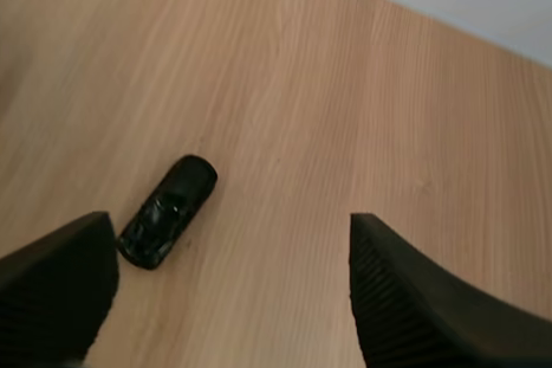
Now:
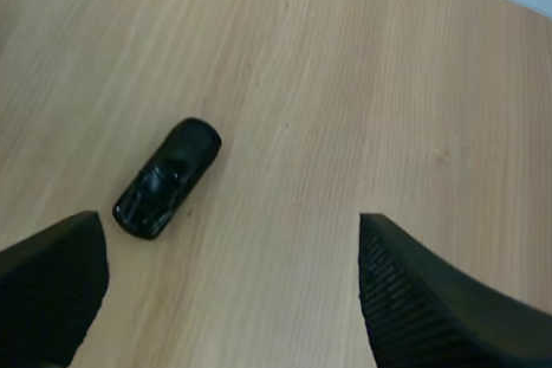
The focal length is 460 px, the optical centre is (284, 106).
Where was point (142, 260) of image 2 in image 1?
[144, 290]
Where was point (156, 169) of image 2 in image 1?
[157, 203]
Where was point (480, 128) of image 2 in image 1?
[461, 160]
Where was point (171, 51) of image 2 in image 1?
[171, 94]
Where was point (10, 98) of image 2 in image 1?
[22, 139]
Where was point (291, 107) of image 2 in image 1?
[282, 143]
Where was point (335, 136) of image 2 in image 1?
[323, 170]
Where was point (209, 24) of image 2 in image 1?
[206, 68]
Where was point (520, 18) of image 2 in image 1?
[495, 57]
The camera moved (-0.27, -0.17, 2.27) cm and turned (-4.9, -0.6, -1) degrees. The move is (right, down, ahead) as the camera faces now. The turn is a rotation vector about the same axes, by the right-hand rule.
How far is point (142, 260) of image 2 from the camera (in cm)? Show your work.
Match in image 1: (144, 290)
Lens distortion: small
Corrected for the turn = (144, 290) rotated by (4.9, 0.6, 1) degrees = (151, 243)
Shift in y = 243 - 260 = -17 px
Pixels from centre = 243 - 106 = 137 px
Depth = (focal length · move down - pixels from centre · move ahead) / shift = (460 · (-0.17) - 137 · 2.27) / (-17) = (-78.2 - 310.99) / (-17) = -389.19 / (-17) = 22.9 cm
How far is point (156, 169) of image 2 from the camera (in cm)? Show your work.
Match in image 1: (157, 203)
Lens distortion: small
Corrected for the turn = (157, 203) rotated by (4.9, 0.6, 1) degrees = (163, 160)
Shift in y = 160 - 169 = -9 px, too small to triangulate
Depth ≈ 23.2 cm
